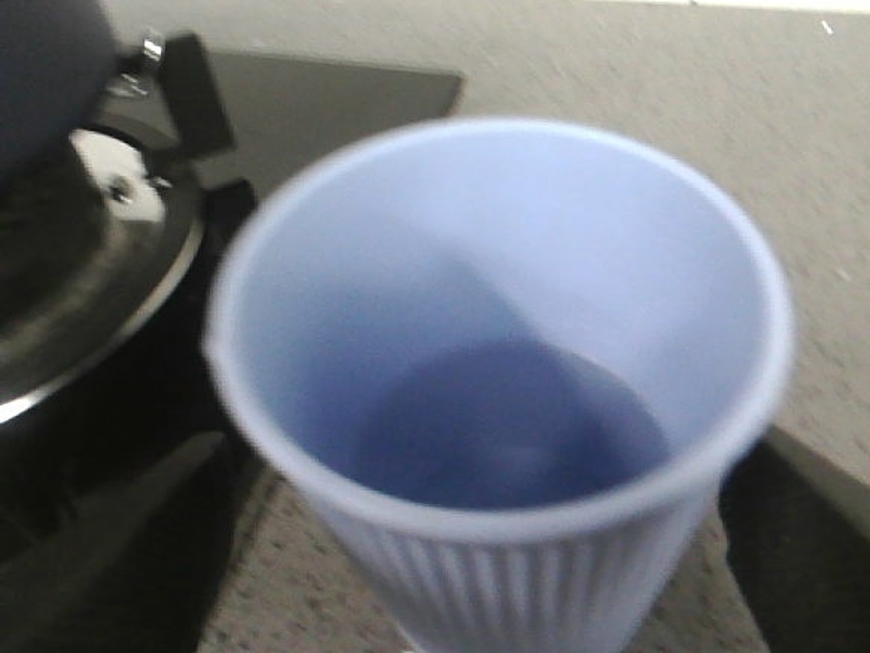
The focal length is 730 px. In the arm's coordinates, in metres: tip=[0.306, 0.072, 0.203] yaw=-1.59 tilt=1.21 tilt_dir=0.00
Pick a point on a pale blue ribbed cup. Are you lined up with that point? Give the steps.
Pale blue ribbed cup: pixel (511, 525)
Going straight down, the gripper lands: below the image
Offset right in the image ≈ 0.004 m
Offset up in the image ≈ -0.024 m (as if seen from straight overhead; perspective puts the point's pixel above the landing spot)
Image right, in the arm's axes = (cos(yaw), sin(yaw)) = (cos(-1.59), sin(-1.59)) = (-0.019, -1.000)
Image up, in the arm's axes = (-sin(yaw), cos(yaw)) = (1.000, -0.019)
Move = offset right × image right + offset up × image up = 0.004 × (-0.019, -1.000) + (-0.024) × (1.000, -0.019) = (-0.024, -0.004) m
New position = tip + move = (0.306, 0.072) + (-0.024, -0.004) = (0.282, 0.068) m
Length of the move = √((-0.024)² + (-0.004)²) = 0.024 m
Lined up (within 0.02 m)? 0.024 ≥ 0.02, so no
